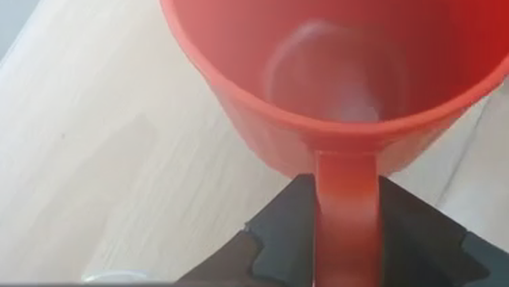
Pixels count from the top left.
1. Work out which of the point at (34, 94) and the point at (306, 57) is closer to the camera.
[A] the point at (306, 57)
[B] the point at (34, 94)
[A]
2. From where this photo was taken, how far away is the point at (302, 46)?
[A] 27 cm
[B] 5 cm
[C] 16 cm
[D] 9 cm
[C]
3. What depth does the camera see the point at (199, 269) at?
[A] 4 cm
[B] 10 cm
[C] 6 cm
[C]
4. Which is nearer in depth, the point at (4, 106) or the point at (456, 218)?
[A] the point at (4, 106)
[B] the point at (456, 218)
[A]
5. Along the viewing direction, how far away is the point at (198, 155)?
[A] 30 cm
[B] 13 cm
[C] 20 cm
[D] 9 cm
[C]
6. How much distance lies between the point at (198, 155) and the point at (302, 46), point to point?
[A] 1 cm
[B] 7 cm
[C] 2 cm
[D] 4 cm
[B]
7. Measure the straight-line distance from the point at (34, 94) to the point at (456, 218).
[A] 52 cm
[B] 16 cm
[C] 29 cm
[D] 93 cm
[C]
